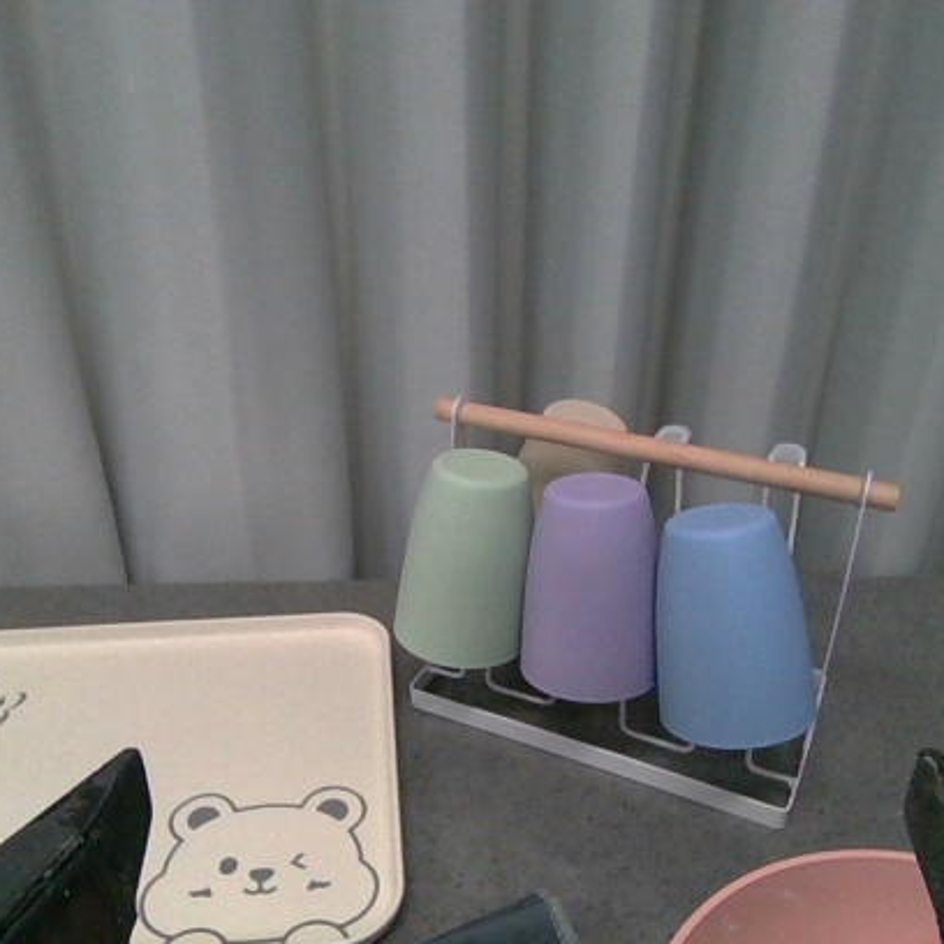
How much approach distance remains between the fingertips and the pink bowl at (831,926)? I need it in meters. 0.161 m
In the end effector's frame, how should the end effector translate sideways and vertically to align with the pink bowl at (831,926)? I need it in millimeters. 145 mm to the right, 227 mm down
